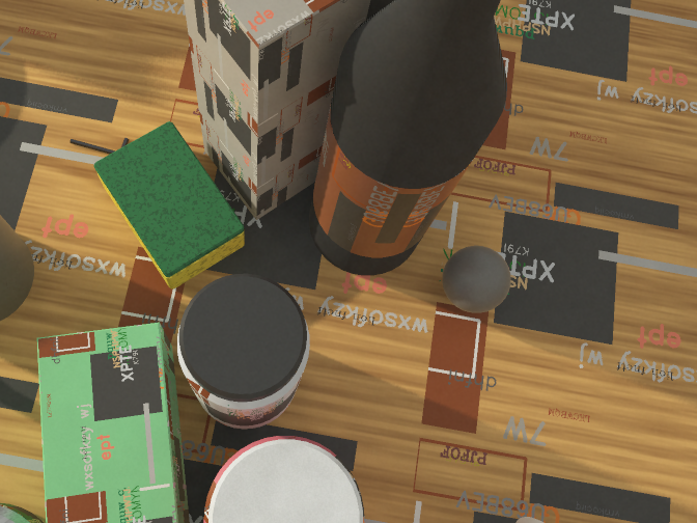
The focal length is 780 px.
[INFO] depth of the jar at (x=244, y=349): 353 millimetres.
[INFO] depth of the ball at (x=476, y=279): 476 millimetres.
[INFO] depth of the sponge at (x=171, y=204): 473 millimetres.
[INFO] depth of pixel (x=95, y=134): 518 millimetres.
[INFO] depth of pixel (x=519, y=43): 578 millimetres.
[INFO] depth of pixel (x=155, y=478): 391 millimetres.
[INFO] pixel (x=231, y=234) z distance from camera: 472 millimetres.
